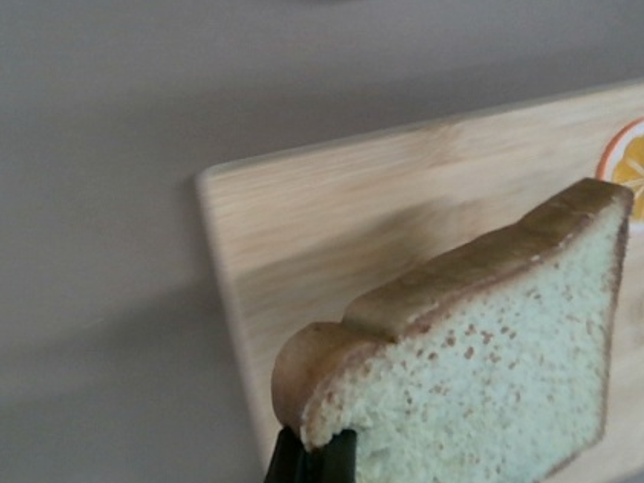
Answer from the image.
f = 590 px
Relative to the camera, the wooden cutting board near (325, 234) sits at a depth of 24.6 cm.
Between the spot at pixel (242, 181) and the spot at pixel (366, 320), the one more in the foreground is the spot at pixel (366, 320).
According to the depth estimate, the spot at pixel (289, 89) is 23.7 cm from the camera.
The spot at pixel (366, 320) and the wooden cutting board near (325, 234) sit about 7.7 cm from each other.
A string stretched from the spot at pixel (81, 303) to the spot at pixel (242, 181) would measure 8.0 cm.
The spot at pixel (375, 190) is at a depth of 24.6 cm.
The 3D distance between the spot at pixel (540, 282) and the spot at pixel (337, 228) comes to 8.8 cm.
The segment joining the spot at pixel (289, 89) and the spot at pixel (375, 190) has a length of 5.3 cm.
